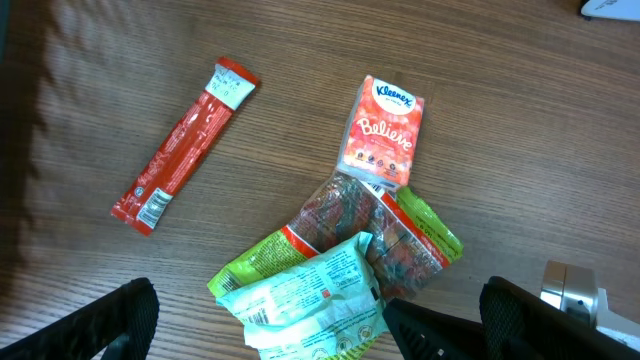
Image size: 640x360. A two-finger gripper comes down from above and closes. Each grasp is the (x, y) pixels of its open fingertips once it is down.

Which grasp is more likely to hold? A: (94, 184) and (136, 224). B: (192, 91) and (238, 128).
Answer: B

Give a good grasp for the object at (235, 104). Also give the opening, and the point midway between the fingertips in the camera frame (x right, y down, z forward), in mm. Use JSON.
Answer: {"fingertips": [[158, 126], [215, 167]], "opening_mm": 53, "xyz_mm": [-105, -27, 254]}

